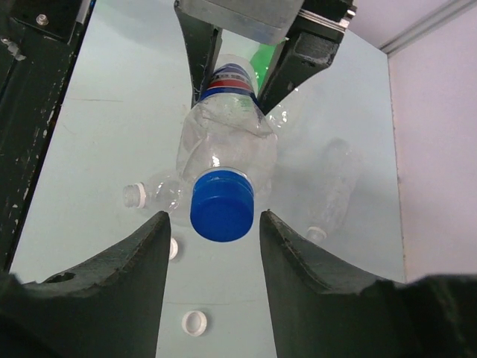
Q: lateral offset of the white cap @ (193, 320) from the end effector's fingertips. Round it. 3 cm to the left
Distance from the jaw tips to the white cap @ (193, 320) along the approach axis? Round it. 4 cm
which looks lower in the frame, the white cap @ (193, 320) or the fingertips the white cap @ (193, 320)
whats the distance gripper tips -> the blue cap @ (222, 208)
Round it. 1 cm
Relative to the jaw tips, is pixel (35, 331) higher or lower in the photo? lower
